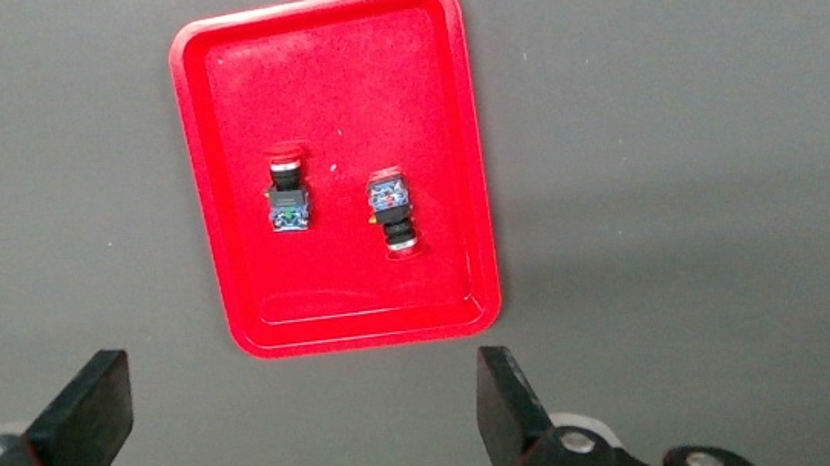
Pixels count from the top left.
Query: What side-to-side motion aligns the claw with the tray at (355, 318)? Use mm.
Result: right: 21 mm
Query: How far forward along the tool axis does the tray at (355, 318) sit relative to the gripper's fingertips? Use mm.
Result: around 423 mm
